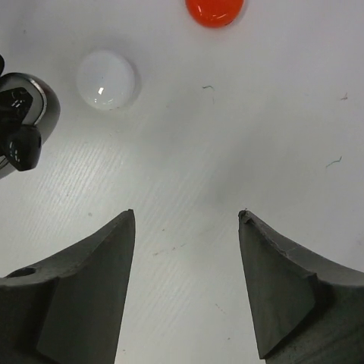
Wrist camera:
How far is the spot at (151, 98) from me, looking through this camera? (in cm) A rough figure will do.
Approx. 27cm.
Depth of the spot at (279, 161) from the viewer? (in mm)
Approx. 271mm.
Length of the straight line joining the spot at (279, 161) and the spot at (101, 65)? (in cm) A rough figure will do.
Approx. 18cm.
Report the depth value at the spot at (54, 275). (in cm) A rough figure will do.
Approx. 7cm.
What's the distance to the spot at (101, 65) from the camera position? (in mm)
Approx. 251mm.
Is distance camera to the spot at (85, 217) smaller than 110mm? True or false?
False.
